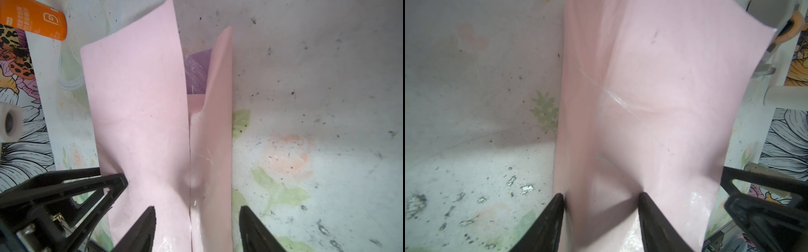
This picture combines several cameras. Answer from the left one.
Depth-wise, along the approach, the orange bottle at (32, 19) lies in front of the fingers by 10 in.
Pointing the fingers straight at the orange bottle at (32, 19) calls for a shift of 12 in to the left and 6 in up.
